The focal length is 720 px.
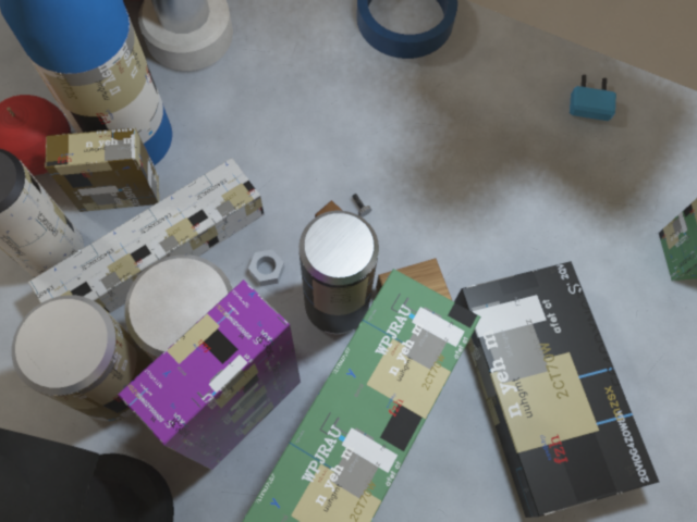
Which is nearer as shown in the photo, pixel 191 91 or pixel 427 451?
pixel 427 451

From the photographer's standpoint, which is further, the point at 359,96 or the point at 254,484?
the point at 359,96

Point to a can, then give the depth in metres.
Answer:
(338, 270), 0.464 metres

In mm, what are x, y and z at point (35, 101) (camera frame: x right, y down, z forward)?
(-259, -132, 591)

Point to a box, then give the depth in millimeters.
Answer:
[156,238], 569 millimeters

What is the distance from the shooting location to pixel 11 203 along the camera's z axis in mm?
479

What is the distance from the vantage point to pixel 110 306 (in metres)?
0.577

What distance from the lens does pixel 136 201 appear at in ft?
2.011

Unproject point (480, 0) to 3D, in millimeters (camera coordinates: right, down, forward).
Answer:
(329, -648, 1789)

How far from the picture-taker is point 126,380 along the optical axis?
49.7 cm

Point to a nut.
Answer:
[266, 258]

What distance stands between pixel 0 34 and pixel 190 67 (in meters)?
0.190

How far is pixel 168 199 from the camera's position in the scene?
1.906ft

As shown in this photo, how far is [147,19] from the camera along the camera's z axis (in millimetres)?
650

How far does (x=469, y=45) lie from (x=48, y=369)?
47.7 cm

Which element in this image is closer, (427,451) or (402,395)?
(402,395)

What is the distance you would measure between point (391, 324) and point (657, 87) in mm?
422

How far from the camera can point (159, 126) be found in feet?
1.991

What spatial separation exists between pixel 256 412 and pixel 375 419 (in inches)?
5.83

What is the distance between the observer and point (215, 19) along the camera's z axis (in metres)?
0.651
